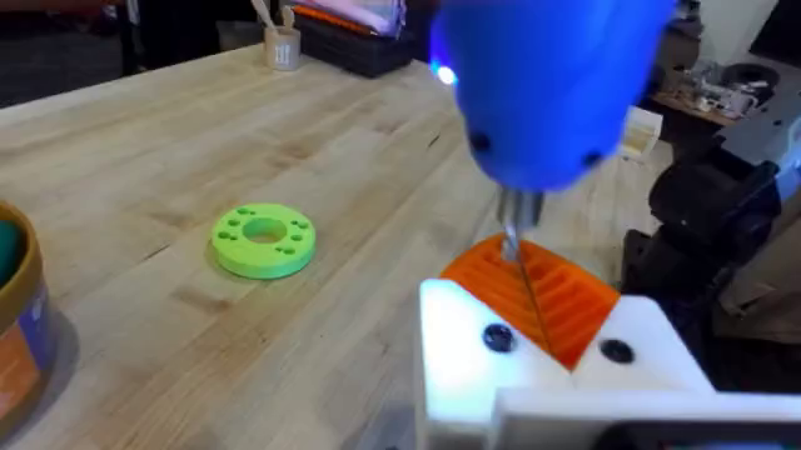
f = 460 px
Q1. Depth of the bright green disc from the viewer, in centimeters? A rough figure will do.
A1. 43

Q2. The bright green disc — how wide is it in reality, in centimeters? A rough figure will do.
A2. 9

